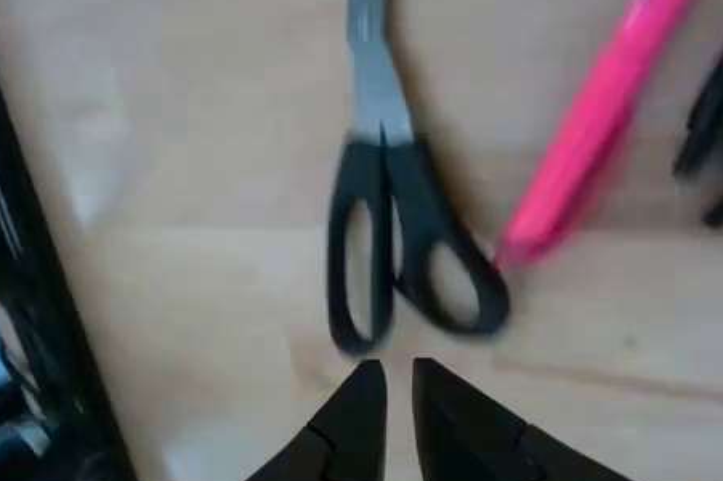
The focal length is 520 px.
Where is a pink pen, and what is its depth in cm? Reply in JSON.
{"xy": [595, 121], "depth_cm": 12.0}
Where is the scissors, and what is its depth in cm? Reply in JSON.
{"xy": [385, 169], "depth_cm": 15.9}
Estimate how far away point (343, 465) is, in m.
0.063
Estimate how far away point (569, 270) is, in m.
0.141
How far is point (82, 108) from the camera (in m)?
0.254
